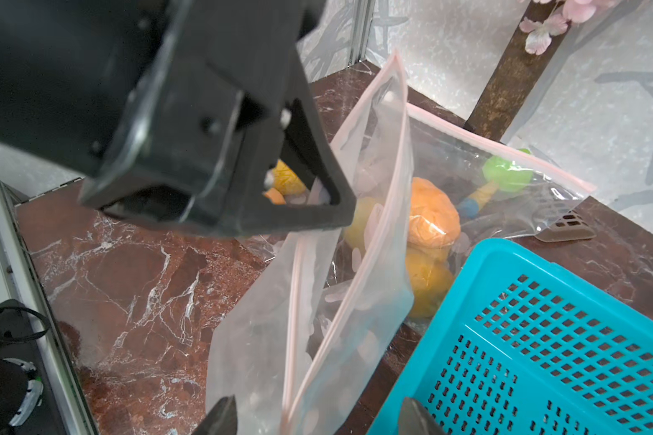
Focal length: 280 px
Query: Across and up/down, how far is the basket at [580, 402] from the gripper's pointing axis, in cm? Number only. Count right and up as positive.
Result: 26.9, -17.1
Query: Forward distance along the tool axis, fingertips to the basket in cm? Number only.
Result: 13.1
